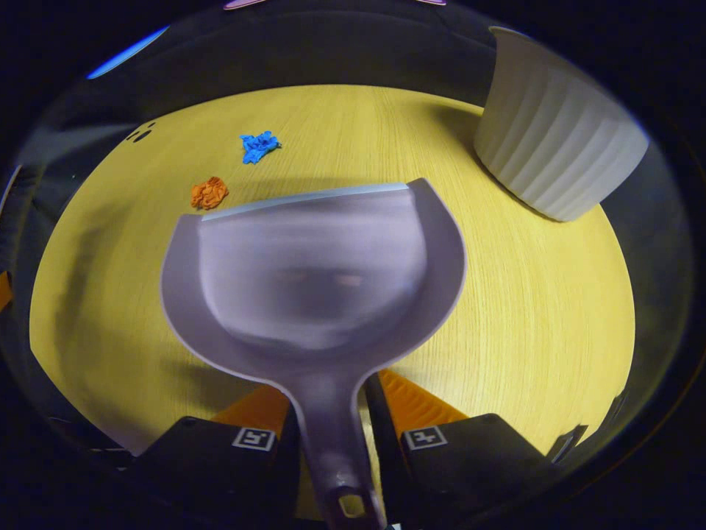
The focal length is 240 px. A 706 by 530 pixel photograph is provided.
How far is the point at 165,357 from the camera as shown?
0.124 metres

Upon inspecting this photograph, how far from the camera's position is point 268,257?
15.8cm

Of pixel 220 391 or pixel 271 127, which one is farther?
pixel 271 127

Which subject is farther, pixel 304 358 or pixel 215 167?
pixel 215 167

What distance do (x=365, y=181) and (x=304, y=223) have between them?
78 millimetres

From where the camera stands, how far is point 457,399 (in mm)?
124

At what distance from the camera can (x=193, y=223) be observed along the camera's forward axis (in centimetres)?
15.7

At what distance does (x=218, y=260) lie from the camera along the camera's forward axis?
0.513 feet

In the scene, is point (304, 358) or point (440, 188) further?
point (440, 188)

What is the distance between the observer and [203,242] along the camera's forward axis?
0.161 m

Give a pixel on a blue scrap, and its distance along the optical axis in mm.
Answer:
(257, 146), 207 mm

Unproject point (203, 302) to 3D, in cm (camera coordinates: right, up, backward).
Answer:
(-10.6, -3.0, -14.1)

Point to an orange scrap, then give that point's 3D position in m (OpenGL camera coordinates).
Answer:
[209, 193], at (-0.128, 0.075, -0.176)

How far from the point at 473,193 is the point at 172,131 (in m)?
0.497

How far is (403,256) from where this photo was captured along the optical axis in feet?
0.531

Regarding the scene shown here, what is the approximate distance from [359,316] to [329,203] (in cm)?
9.6

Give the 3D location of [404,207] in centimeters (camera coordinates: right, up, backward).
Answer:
(4.0, 5.0, -17.4)

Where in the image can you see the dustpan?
(315,271)

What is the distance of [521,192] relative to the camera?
0.191 m

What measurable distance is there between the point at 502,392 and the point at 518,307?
0.077m

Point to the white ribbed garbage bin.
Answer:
(557, 146)
